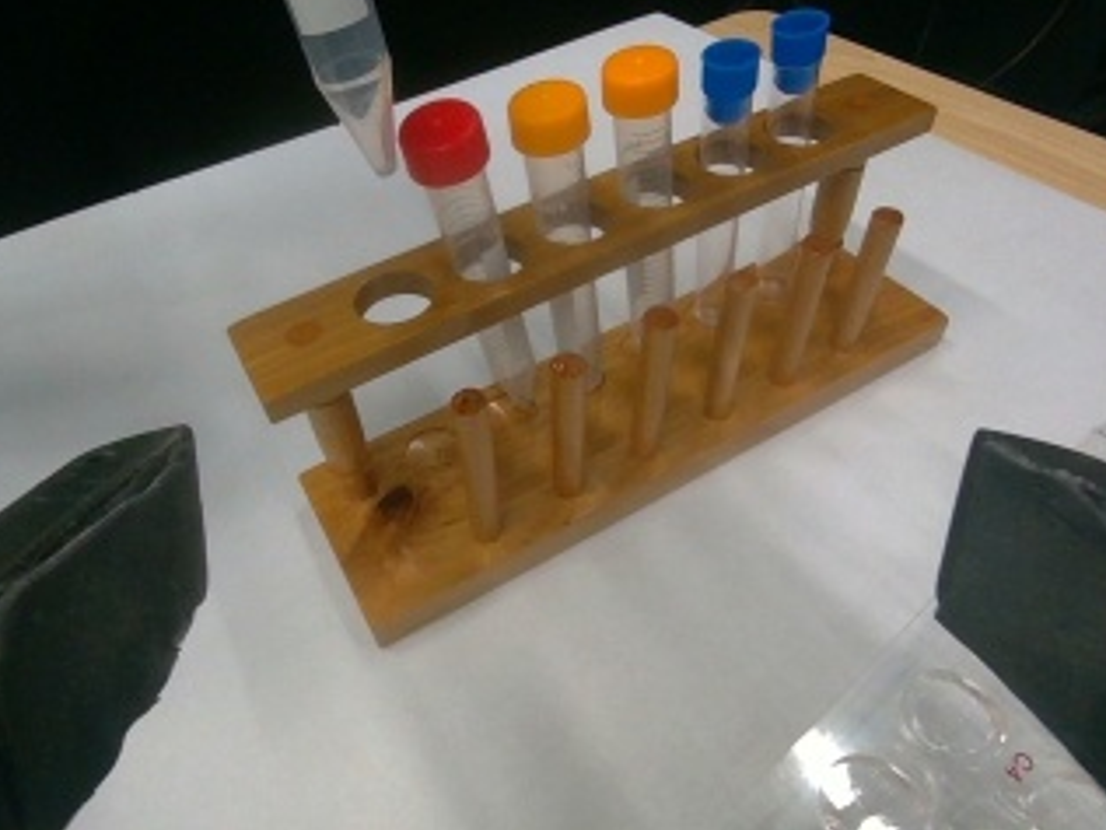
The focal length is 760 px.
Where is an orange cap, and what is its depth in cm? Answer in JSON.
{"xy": [638, 71], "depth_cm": 20.3}
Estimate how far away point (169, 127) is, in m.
0.878
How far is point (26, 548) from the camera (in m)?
0.063
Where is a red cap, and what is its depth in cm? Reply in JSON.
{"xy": [446, 141], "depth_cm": 17.6}
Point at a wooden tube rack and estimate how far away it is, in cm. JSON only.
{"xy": [439, 527], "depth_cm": 24.3}
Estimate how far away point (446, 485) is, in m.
0.254
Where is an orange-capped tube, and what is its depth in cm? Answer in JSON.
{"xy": [547, 106], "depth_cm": 19.3}
